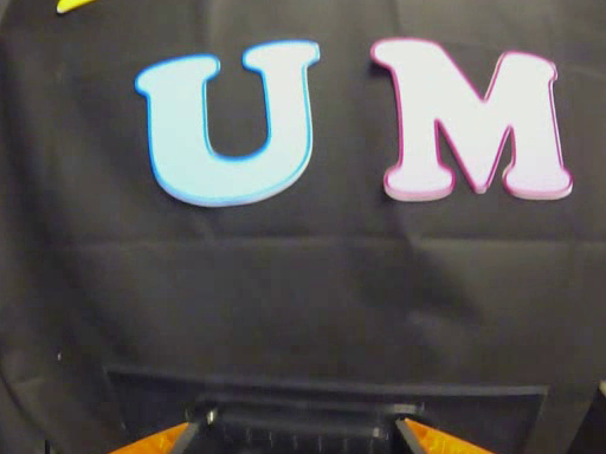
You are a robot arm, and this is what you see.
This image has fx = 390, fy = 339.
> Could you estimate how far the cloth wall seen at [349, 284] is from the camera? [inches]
24.5 inches
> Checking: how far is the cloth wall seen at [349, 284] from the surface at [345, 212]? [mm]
134 millimetres
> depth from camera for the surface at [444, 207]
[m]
0.600 metres
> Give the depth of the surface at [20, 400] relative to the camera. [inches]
26.6 inches
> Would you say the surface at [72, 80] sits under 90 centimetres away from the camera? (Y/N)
Y
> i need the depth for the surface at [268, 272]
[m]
0.633 metres
